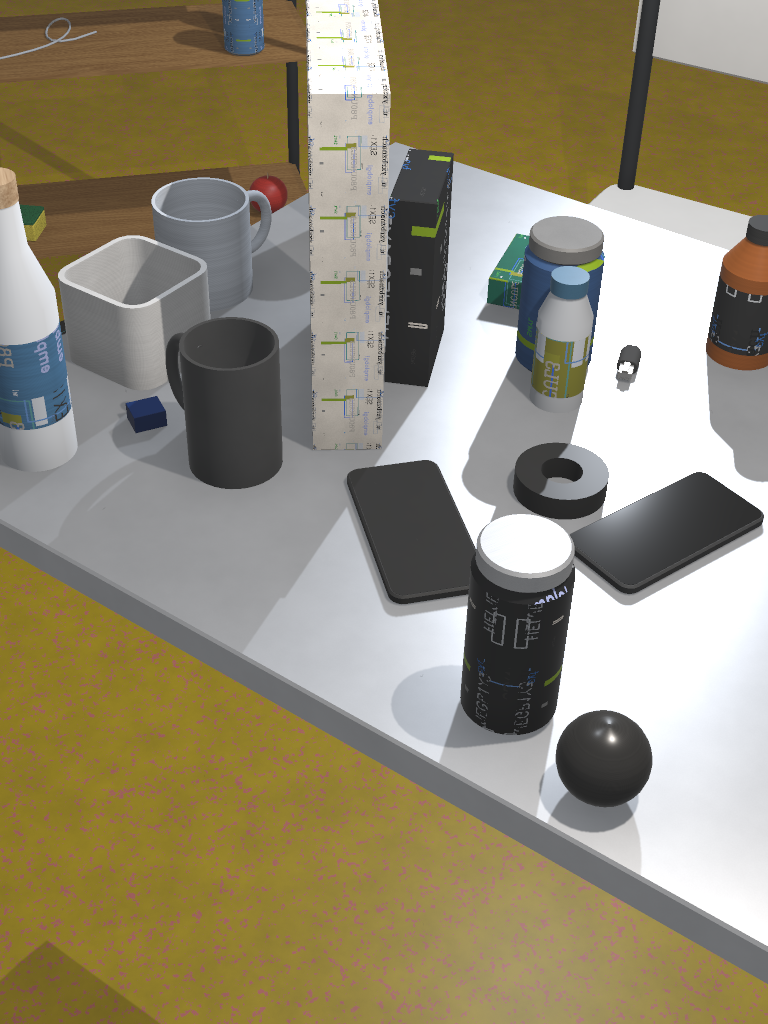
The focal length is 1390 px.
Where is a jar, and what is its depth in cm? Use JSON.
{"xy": [517, 623], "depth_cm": 80.5}
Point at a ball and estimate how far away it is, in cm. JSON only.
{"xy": [603, 758], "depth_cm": 79.5}
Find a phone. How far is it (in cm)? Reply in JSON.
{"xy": [664, 532], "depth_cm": 101.7}
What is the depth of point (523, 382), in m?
1.181
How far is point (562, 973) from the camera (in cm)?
169.9
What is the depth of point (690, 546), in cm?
100.6
